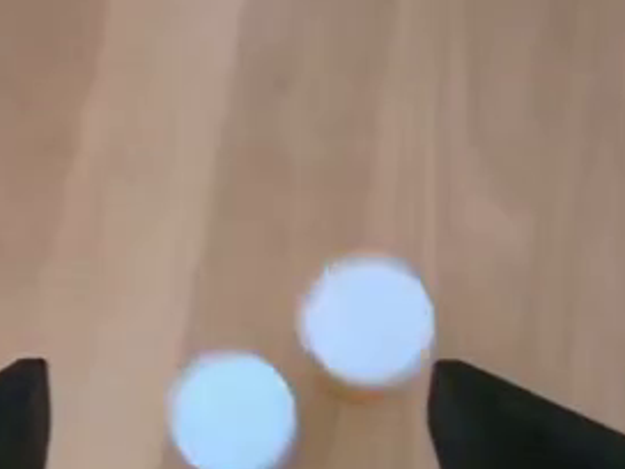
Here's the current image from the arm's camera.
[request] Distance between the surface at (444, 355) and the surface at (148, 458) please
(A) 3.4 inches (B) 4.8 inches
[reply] A
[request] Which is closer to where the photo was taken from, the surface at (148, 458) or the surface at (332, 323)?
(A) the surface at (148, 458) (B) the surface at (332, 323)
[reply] B
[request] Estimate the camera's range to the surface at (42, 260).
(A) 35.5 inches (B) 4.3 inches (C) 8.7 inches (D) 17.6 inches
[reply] C
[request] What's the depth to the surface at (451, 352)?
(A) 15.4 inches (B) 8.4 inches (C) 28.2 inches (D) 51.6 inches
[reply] B
